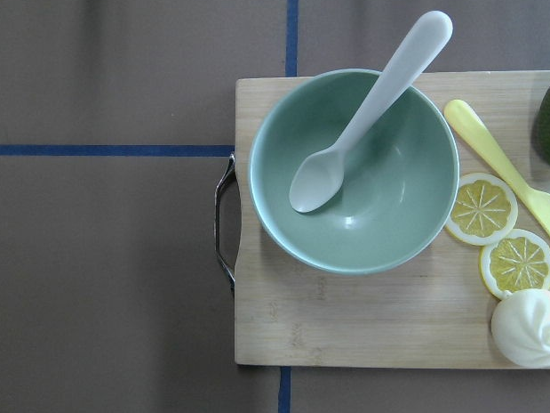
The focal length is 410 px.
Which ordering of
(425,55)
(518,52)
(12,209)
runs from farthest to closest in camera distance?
(12,209) → (518,52) → (425,55)

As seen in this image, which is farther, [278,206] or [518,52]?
[518,52]

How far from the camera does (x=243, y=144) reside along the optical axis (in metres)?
0.348

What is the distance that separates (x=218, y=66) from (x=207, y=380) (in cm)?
27.6

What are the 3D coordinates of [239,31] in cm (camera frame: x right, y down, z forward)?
(-3.2, -15.8, 37.1)

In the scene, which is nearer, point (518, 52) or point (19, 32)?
point (518, 52)

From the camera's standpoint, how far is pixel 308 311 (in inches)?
13.25

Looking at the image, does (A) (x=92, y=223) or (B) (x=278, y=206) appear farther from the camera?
(A) (x=92, y=223)

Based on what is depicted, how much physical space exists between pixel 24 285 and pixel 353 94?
32.9 cm

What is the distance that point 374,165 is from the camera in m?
0.318

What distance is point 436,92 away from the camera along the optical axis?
34.2 cm

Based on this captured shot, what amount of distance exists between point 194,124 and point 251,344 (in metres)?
0.197

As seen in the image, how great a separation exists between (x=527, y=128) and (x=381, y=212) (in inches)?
5.73

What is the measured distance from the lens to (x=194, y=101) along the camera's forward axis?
0.370m

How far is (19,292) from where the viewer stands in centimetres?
37.1

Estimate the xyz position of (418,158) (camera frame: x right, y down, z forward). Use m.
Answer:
(0.103, -0.034, 0.293)

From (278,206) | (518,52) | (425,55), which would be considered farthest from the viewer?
(518,52)

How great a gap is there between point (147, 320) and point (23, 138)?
0.203m

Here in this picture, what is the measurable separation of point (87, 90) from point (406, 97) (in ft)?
0.923

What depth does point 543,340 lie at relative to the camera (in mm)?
289

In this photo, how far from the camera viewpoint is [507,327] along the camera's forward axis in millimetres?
304

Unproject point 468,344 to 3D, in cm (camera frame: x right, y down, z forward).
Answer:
(15.5, 11.1, 32.7)

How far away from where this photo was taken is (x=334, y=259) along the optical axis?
0.279 m
